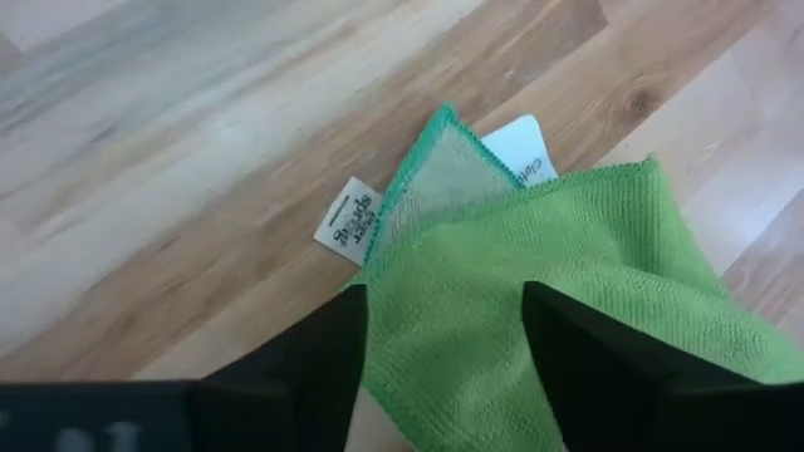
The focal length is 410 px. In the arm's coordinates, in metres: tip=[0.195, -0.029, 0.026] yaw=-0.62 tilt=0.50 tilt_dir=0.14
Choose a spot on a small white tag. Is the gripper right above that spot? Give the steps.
Small white tag: at (344, 231)
Going straight down, the gripper lands at: (422, 292)
Offset right in the image ≈ -0.019 m
Offset up in the image ≈ 0.018 m
Image right, in the arm's axes = (cos(yaw), sin(yaw)) = (cos(-0.62), sin(-0.62)) = (0.814, -0.581)
Image up, in the arm's axes = (-sin(yaw), cos(yaw)) = (0.581, 0.814)
Move = offset right * image right + offset up * image up = -0.019 * (0.814, -0.581) + 0.018 * (0.581, 0.814) = (-0.005, 0.026) m
New position = tip + move = (0.195, -0.029) + (-0.005, 0.026) = (0.190, -0.003) m
Distance to move = sqrt((-0.005)^2 + 0.026^2) = 0.026 m
Lined up (within 0.02 m)? 0.026 >= 0.02, so no
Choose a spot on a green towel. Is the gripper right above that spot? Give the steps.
Green towel: at (584, 232)
Going straight down, the gripper lands at: (422, 292)
Offset right in the image ≈ 0.069 m
Offset up in the image ≈ 0.017 m
Image right, in the arm's axes = (cos(yaw), sin(yaw)) = (cos(-0.62), sin(-0.62)) = (0.814, -0.581)
Image up, in the arm's axes = (-sin(yaw), cos(yaw)) = (0.581, 0.814)
Move = offset right * image right + offset up * image up = 0.069 * (0.814, -0.581) + 0.017 * (0.581, 0.814) = (0.066, -0.026) m
New position = tip + move = (0.195, -0.029) + (0.066, -0.026) = (0.261, -0.055) m
Distance to move = sqrt(0.066^2 + (-0.026)^2) = 0.071 m
Lined up (within 0.02 m)? 0.071 >= 0.02, so no
